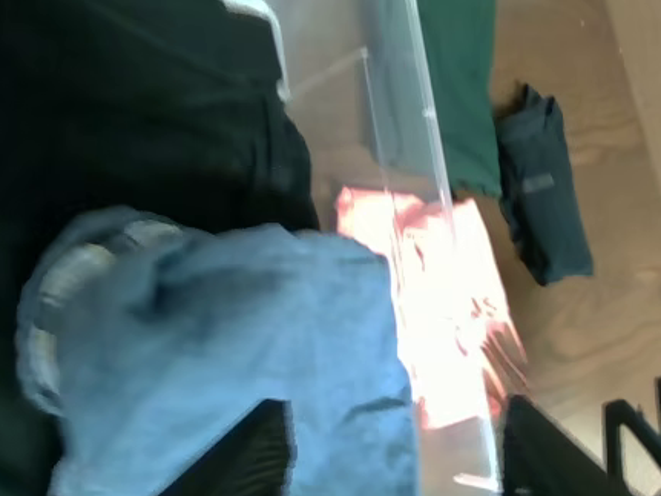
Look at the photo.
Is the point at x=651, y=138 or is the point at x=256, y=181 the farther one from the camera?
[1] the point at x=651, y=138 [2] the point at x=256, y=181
1

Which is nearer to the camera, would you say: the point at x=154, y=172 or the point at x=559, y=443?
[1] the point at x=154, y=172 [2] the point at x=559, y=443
2

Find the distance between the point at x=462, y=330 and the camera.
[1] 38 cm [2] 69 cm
1

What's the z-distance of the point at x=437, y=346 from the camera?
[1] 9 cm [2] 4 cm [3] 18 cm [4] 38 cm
4

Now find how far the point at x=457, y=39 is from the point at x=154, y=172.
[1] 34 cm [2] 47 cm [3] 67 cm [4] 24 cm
1

